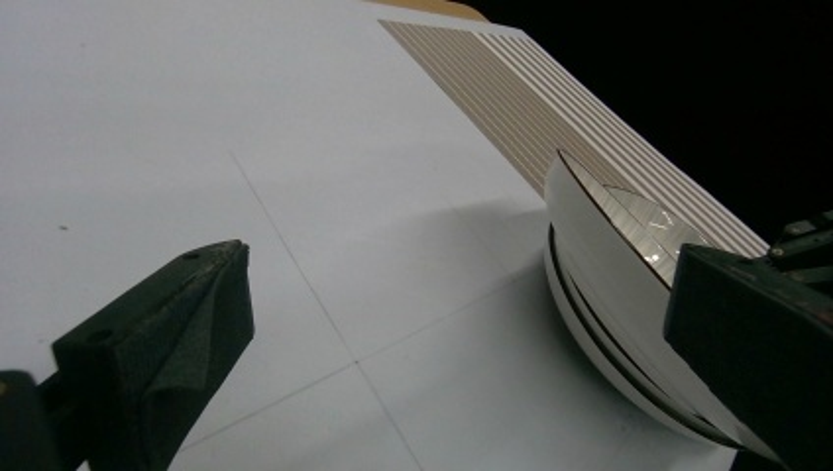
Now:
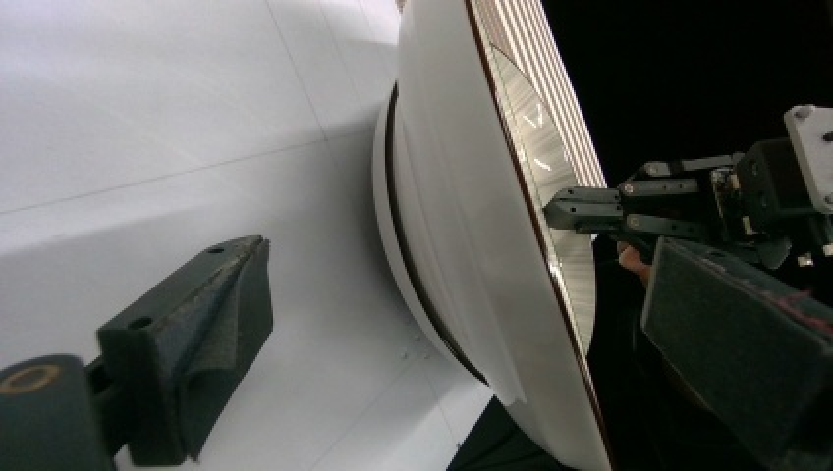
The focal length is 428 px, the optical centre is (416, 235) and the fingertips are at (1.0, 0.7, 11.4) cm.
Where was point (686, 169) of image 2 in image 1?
[830, 219]
